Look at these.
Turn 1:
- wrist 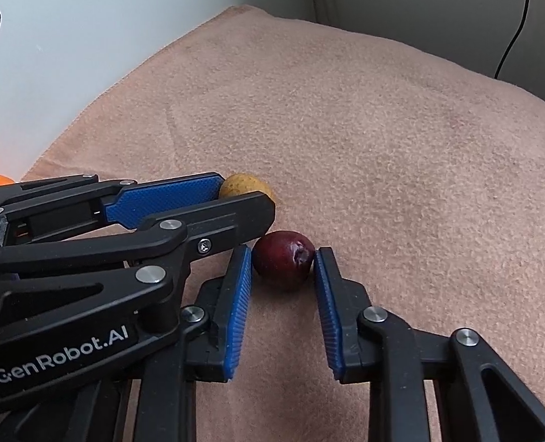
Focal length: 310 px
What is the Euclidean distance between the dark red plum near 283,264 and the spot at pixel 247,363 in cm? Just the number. 4.3
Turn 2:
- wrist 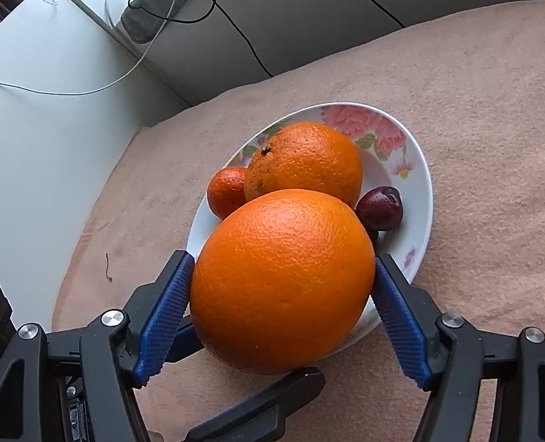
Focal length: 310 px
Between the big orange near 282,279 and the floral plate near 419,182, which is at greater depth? floral plate
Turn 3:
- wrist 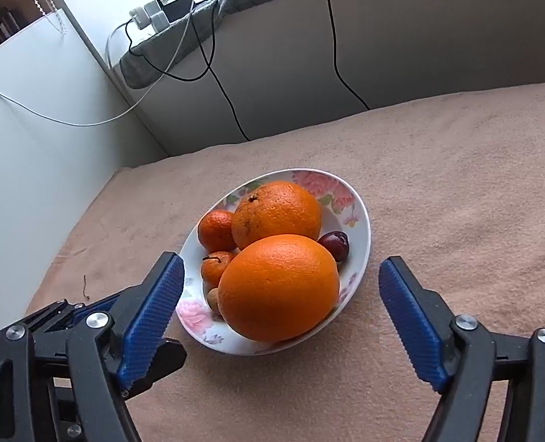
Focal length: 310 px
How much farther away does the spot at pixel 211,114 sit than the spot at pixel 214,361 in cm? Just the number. 35.2
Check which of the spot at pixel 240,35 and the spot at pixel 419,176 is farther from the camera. spot at pixel 240,35
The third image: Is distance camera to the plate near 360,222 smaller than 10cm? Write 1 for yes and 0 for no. 0
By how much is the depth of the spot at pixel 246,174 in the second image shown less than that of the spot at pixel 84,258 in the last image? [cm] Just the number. 25.8
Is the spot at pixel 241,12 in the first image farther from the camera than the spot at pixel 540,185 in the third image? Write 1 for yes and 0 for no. 1
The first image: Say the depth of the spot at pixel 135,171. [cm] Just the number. 17.8
